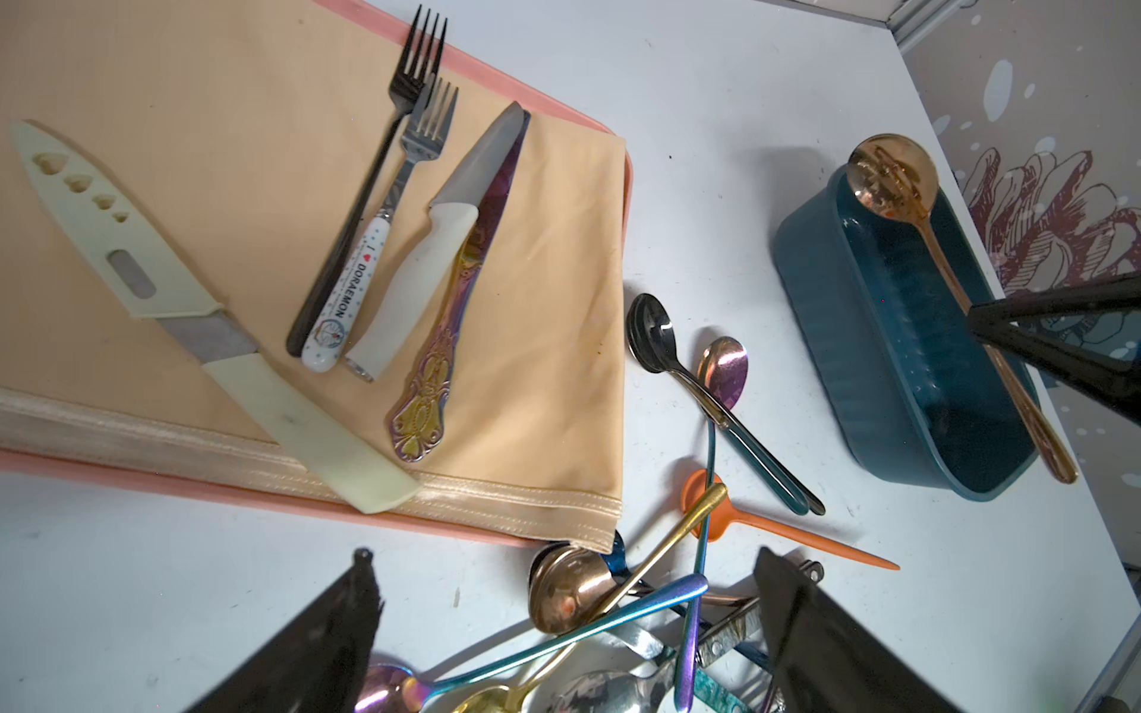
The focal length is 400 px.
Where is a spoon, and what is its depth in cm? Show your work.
Location: (651, 340)
Opposite edges: (630, 309), (794, 512)
Size in pixels = √((794 − 630)² + (512 − 309)²) = 261 px
Physical size ≈ 18.3 cm
Depth = focal length × physical size ÷ size in pixels = 400 × 18.3 ÷ 261 = 28.0 cm
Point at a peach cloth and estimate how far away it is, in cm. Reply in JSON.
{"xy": [227, 107], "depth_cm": 21.1}
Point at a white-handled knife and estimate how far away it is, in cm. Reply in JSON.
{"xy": [422, 271], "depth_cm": 21.4}
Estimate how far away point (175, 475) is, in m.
0.17
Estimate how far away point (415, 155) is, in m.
0.24
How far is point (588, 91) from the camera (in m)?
0.31
